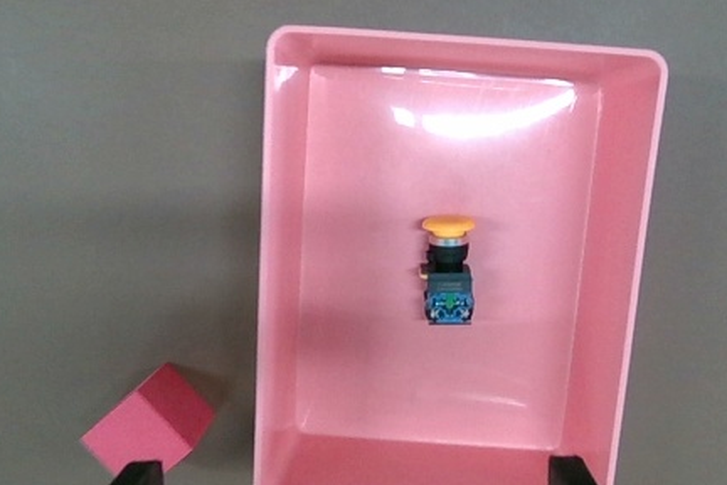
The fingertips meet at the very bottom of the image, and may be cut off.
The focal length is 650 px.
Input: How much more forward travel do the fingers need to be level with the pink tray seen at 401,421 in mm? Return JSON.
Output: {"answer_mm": 354}
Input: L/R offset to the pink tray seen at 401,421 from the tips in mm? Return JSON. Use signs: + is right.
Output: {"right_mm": 16}
